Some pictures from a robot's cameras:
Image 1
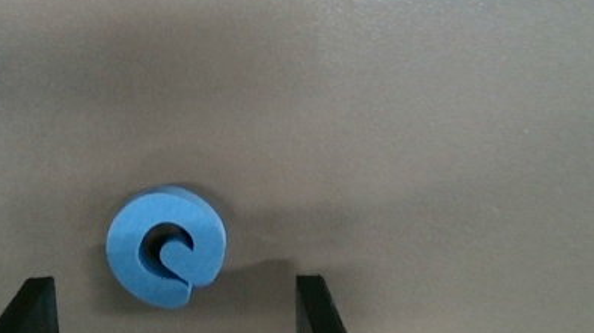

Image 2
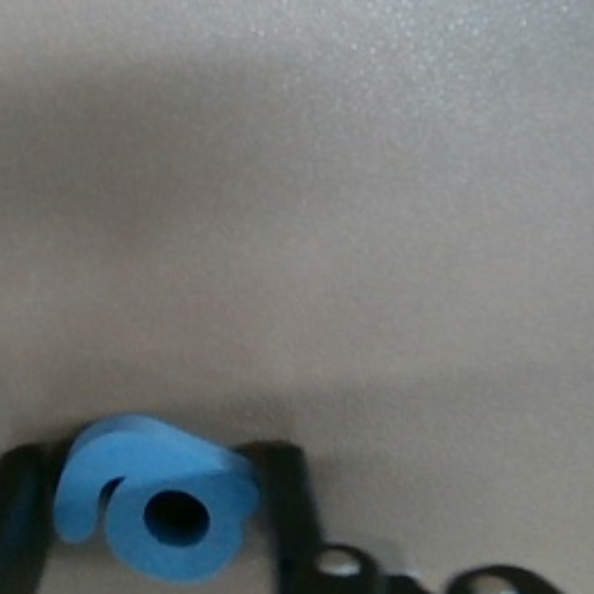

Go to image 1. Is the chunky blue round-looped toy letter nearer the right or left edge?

left

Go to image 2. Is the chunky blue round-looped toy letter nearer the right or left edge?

left

